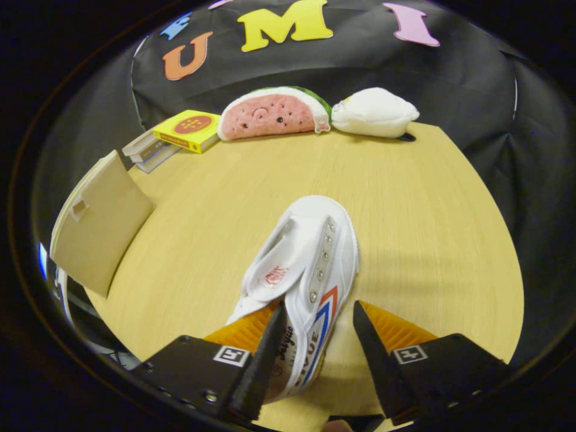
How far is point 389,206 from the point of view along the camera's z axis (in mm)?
234

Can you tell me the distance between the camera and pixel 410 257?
0.172 meters

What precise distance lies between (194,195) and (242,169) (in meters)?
0.117

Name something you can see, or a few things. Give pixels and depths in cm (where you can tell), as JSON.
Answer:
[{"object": "yellow pack", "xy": [187, 129], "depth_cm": 49.5}, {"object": "box", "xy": [99, 231]}, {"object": "watermelon plush", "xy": [273, 113], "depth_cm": 39.6}, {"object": "shoe", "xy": [303, 264]}, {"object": "white plush", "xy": [375, 113], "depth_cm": 30.8}]

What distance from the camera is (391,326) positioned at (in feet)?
0.281

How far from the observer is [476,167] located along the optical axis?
520 mm

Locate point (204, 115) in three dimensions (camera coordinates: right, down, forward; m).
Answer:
(-0.316, -0.398, 0.543)

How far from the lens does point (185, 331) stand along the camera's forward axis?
0.515 ft

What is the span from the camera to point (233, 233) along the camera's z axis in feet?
0.835

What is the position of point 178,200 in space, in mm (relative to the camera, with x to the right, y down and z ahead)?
(-234, -38, 359)

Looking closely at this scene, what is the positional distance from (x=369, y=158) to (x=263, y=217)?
0.236 metres

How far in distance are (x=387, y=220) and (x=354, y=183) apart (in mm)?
93

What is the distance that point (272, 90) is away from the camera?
0.374m

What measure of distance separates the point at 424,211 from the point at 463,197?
0.329 ft

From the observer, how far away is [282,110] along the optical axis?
388 mm

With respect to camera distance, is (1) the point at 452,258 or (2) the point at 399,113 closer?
(1) the point at 452,258

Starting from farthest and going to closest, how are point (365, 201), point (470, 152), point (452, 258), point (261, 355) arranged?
point (470, 152)
point (365, 201)
point (452, 258)
point (261, 355)
